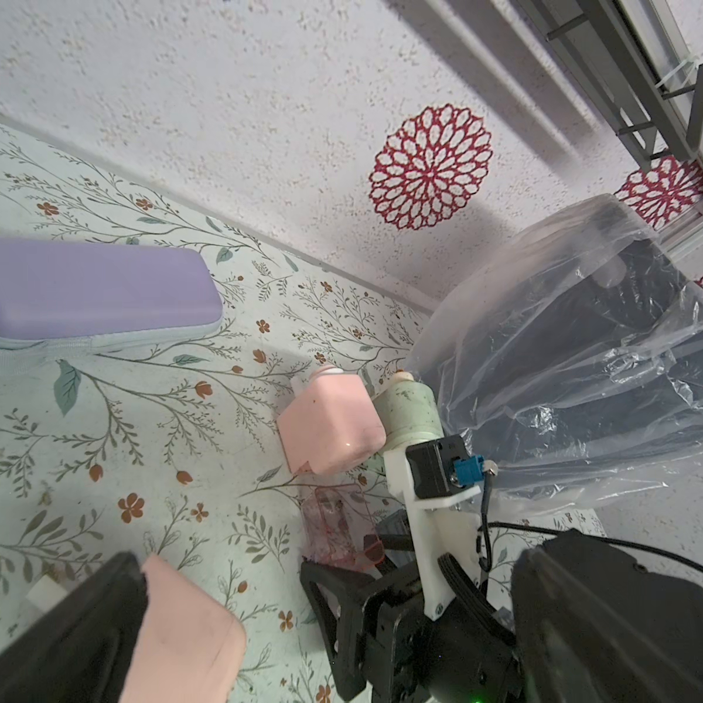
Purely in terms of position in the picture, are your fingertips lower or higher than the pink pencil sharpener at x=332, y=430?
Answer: Lower.
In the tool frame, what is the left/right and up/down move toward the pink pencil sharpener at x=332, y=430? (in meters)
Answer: Left: 0.005 m; down: 0.101 m.
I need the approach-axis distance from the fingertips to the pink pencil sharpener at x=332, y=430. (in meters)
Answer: 0.179 m.
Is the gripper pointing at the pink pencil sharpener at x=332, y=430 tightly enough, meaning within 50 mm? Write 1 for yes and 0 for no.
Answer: 0
